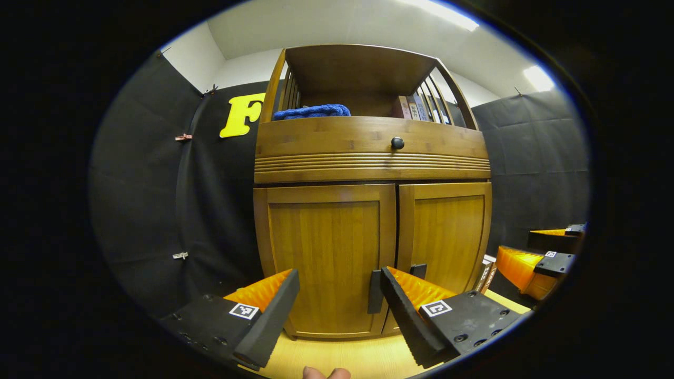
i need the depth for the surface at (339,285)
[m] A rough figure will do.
0.31 metres

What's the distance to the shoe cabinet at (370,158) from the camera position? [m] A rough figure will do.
0.31 metres

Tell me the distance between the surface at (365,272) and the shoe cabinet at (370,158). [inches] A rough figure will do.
10 inches

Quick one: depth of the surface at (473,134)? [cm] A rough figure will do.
31 centimetres

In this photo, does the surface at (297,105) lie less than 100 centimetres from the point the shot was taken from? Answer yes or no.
Yes

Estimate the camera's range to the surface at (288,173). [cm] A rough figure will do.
31 centimetres

